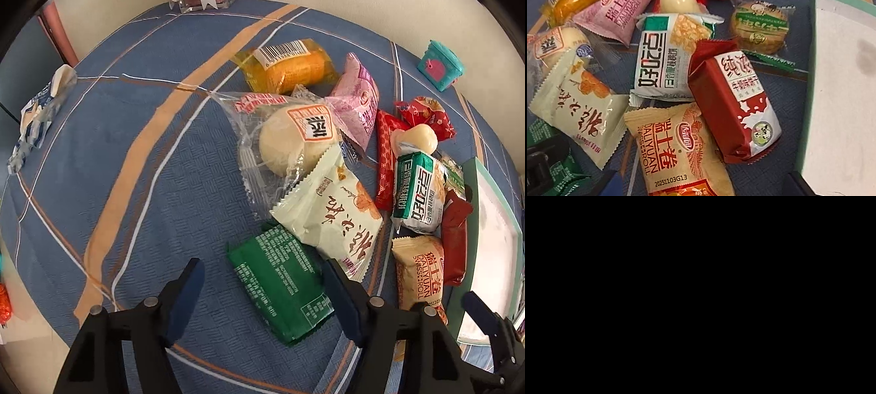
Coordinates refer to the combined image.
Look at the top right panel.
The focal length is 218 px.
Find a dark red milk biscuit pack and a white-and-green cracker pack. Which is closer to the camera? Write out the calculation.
Dark red milk biscuit pack: at (732, 102), depth ≈ 12.0 cm
White-and-green cracker pack: at (665, 56), depth ≈ 15.1 cm
Depths: 12.0 < 15.1
Closer: dark red milk biscuit pack
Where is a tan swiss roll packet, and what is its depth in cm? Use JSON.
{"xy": [686, 176], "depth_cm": 11.7}
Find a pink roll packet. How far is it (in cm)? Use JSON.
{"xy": [622, 6], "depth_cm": 18.2}
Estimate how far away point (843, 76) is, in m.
0.162
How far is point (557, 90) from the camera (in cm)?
15.7
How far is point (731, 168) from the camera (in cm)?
15.0
